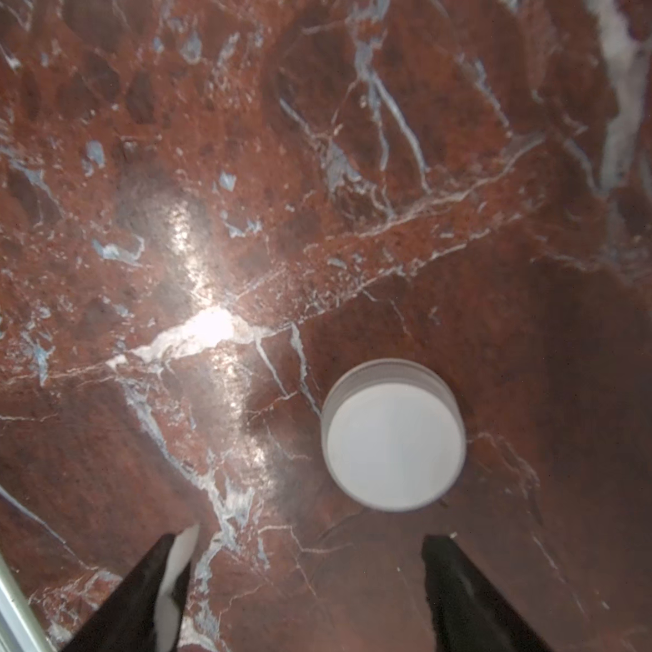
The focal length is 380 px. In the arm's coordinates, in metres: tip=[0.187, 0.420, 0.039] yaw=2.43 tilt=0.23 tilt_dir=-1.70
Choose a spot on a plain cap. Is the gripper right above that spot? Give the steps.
Plain cap: pixel (395, 436)
Going straight down, the gripper lands at: (315, 476)
Gap right in the image ≈ 0.023 m
Gap up in the image ≈ 0.021 m
Image right, in the arm's axes = (cos(yaw), sin(yaw)) = (cos(2.43), sin(2.43)) = (-0.757, 0.653)
Image up, in the arm's axes = (-sin(yaw), cos(yaw)) = (-0.653, -0.757)
Move = gap right * image right + gap up * image up = 0.023 * (-0.757, 0.653) + 0.021 * (-0.653, -0.757) = (-0.031, -0.001) m
New position = tip + move = (0.187, 0.420) + (-0.031, -0.001) = (0.156, 0.419) m
Length of the move = sqrt((-0.031)^2 + (-0.001)^2) = 0.031 m
Lined up (within 0.02 m)? 0.031 >= 0.02, so no
